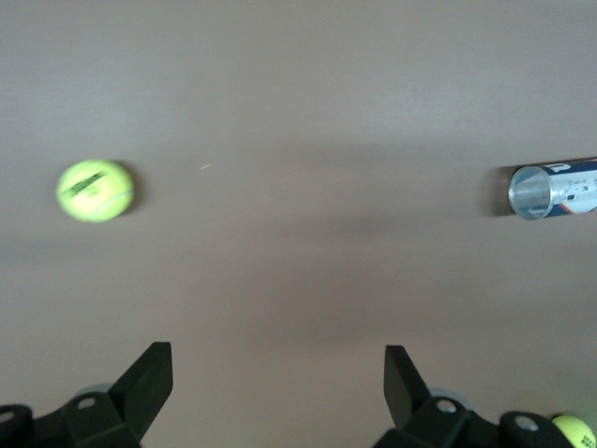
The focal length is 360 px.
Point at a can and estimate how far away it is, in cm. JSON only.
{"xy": [556, 189], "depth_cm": 48.0}
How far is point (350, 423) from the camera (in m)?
0.592
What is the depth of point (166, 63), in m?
0.416
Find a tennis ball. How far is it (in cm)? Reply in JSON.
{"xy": [94, 191], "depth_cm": 38.6}
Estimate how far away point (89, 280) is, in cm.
46.1
